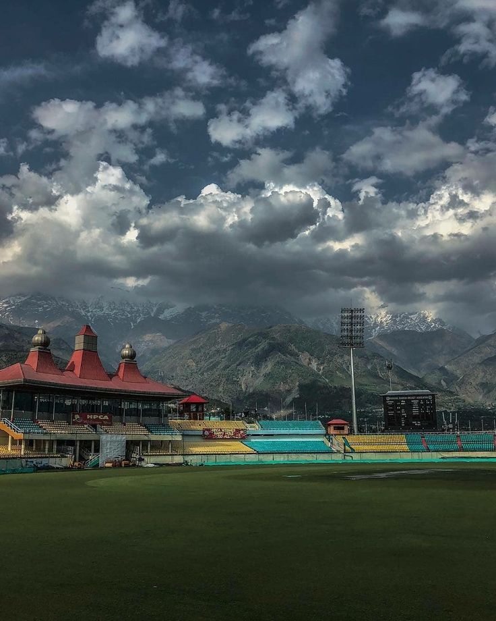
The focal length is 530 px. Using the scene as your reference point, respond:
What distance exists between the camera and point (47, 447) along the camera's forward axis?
79.7 m

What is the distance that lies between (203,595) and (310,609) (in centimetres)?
230

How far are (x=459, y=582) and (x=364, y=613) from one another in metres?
3.36

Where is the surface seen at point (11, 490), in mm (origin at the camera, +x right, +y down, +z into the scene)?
(-16415, 12481, 36938)

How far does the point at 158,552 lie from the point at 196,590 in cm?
449

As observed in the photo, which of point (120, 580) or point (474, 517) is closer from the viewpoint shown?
point (120, 580)

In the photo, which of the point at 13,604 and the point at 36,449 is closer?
the point at 13,604

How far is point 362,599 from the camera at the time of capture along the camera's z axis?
10781 millimetres

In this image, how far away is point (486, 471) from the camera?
180ft

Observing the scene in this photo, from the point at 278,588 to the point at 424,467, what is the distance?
55.3m

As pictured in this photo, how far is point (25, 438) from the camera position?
74.9 meters

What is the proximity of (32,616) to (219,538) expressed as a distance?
8605 millimetres

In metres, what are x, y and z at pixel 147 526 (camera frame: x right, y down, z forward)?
(-3.87, 8.33, 20.56)

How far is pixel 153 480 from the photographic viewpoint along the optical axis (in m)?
45.6

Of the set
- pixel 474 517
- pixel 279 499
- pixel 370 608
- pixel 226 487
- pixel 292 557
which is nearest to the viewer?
pixel 370 608

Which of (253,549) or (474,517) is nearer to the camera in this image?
(253,549)

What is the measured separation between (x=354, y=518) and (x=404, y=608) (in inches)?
489

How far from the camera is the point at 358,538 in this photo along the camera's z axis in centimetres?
1745

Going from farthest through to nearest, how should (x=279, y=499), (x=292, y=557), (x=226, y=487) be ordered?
(x=226, y=487) → (x=279, y=499) → (x=292, y=557)

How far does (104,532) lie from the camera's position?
19125mm

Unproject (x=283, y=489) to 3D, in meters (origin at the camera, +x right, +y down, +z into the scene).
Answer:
(2.39, 12.09, 35.91)

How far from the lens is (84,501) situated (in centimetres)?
3006

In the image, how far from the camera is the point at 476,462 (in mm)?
77688
